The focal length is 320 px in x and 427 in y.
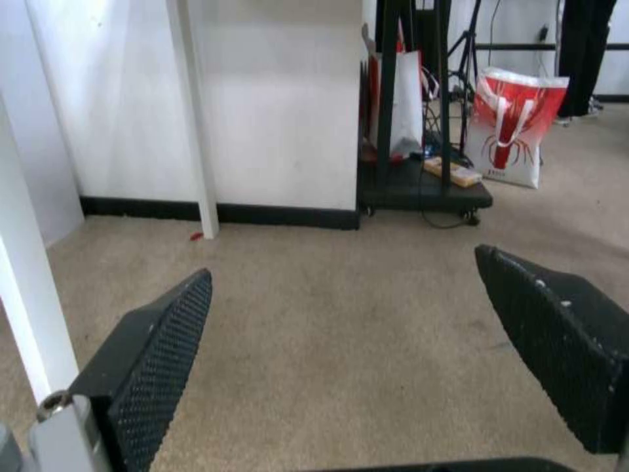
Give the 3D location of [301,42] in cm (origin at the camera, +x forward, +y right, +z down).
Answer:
(81.1, -3.0, -38.1)

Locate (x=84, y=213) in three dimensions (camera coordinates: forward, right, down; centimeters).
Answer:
(105.0, -75.3, -7.2)

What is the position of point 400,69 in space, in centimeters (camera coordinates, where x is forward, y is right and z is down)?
(100.8, 27.8, -41.0)

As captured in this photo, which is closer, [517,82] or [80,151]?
[80,151]

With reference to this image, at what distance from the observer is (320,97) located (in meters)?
0.852

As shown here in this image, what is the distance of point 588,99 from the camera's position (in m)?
2.032

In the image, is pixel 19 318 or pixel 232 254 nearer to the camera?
pixel 19 318

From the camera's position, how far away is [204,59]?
849 mm

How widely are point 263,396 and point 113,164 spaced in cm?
78.8

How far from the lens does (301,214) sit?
0.972 meters

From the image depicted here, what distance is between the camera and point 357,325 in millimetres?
674

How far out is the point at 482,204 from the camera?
961 millimetres

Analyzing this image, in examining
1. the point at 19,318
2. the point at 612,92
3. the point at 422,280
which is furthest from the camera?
the point at 612,92

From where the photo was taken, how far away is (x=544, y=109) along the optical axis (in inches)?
44.26

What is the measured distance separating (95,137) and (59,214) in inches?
7.84

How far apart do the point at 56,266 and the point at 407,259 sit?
933 millimetres

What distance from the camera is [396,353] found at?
2.024ft

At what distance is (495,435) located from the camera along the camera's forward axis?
1.595ft

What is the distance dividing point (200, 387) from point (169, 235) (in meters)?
0.500

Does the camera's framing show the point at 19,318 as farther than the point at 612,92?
No

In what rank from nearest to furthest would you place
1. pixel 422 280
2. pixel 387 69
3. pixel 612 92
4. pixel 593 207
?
1. pixel 422 280
2. pixel 387 69
3. pixel 593 207
4. pixel 612 92

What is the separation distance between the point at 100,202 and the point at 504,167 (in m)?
1.450

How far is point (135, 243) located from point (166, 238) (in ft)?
0.270
